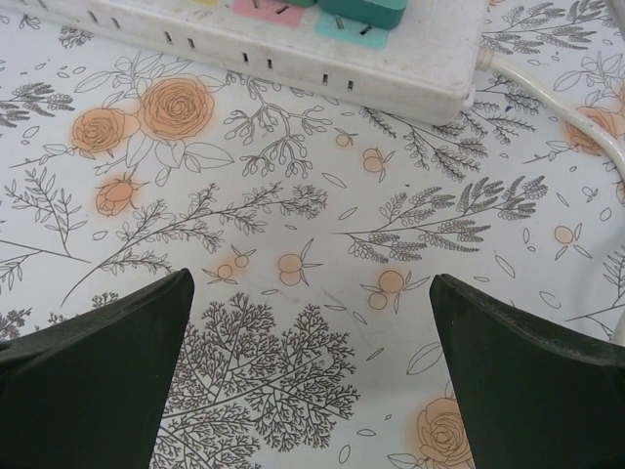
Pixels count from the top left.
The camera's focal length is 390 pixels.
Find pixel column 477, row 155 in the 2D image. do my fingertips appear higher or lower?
Lower.
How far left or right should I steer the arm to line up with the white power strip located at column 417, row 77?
Right: 5.0 centimeters.
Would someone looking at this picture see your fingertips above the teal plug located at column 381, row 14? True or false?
False.
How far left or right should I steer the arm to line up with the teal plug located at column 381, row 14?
Right: 3.2 centimeters.
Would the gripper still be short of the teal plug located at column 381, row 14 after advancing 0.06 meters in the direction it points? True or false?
True.
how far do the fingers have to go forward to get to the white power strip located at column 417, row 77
About 9.1 centimeters.
